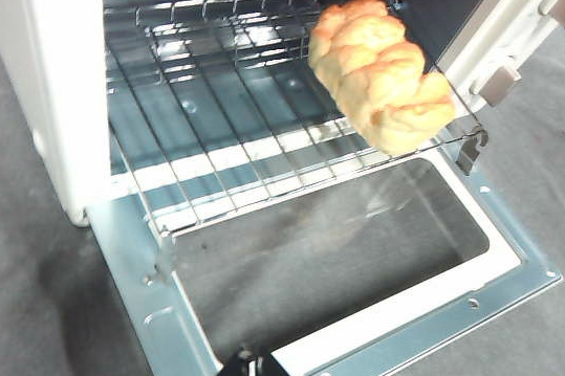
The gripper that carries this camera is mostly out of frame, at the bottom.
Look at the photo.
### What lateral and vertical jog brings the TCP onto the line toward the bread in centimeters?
right: 8.6 centimeters, up: 5.0 centimeters

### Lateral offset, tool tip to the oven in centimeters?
left: 0.1 centimeters

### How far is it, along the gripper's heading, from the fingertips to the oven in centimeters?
~23.5 centimeters

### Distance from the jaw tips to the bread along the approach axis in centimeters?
~19.3 centimeters

